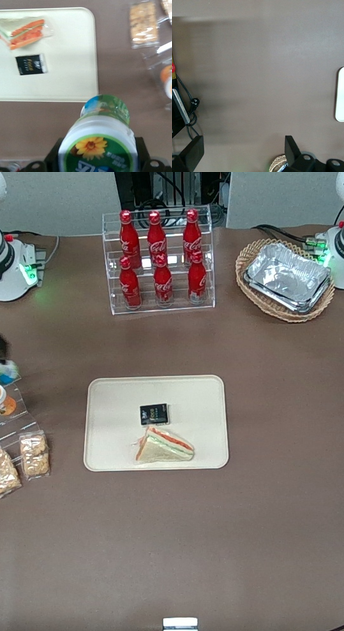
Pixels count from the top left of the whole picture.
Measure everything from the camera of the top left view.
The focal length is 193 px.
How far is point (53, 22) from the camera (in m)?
0.512
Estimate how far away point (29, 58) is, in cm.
52.0
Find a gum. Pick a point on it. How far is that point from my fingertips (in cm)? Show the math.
Where the fingertips would meet: at (102, 144), depth ≈ 15.5 cm
Gum: at (98, 158), depth ≈ 12.4 cm
Ahead = object depth - fingertip depth = 12.4 - 15.5 = -3.1 cm
Right of the fingertips ≈ 0.0 cm
Down from the fingertips ≈ -0.1 cm
Total distance = √(ahead² + right² + down²) = √((-3.1)² + 0.0² + (-0.1)²) = 3.1 cm
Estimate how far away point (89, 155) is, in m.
0.123
